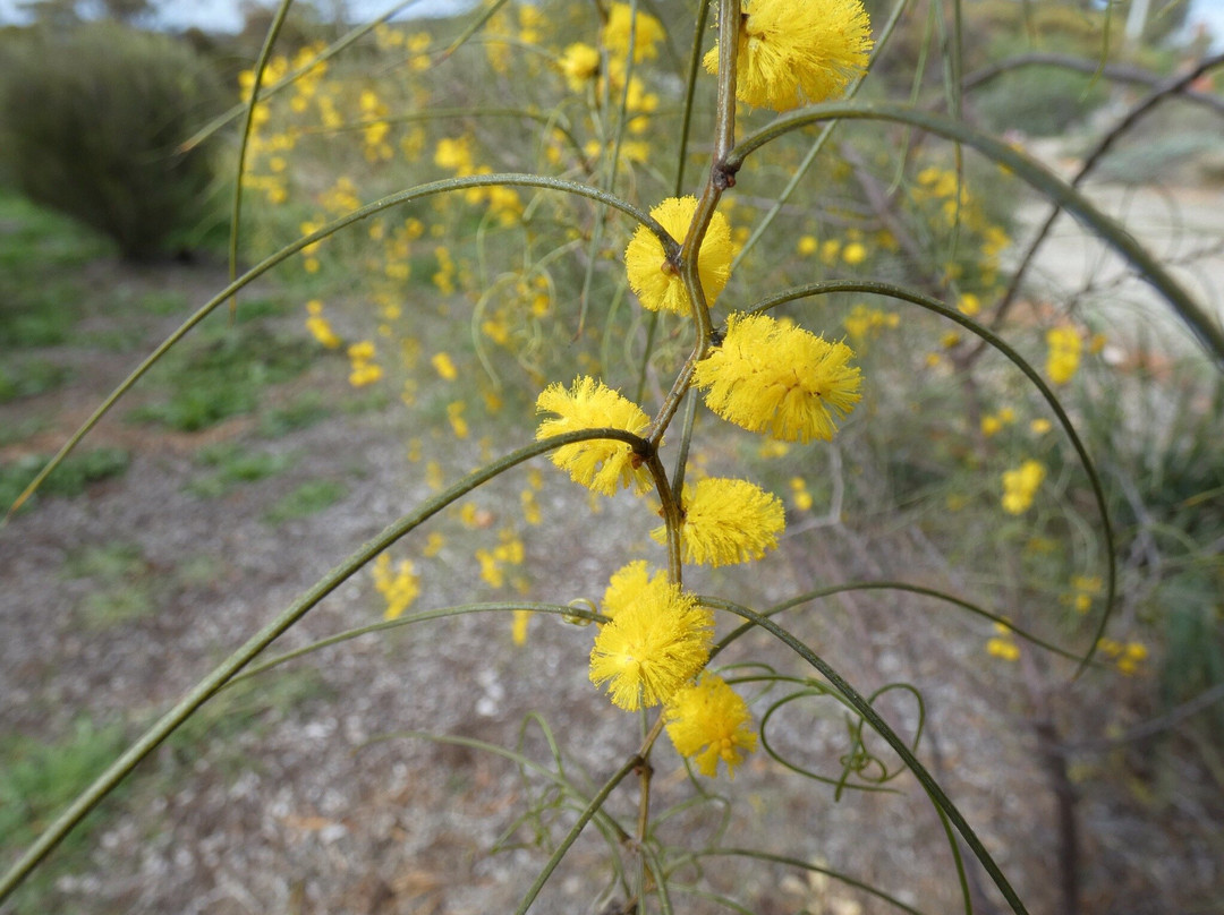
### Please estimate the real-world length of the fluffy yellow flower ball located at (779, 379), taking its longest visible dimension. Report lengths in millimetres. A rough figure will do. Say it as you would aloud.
sixteen millimetres

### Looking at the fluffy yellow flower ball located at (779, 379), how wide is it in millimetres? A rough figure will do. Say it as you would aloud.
eleven millimetres

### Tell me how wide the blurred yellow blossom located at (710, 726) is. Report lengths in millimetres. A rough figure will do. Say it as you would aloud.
nine millimetres

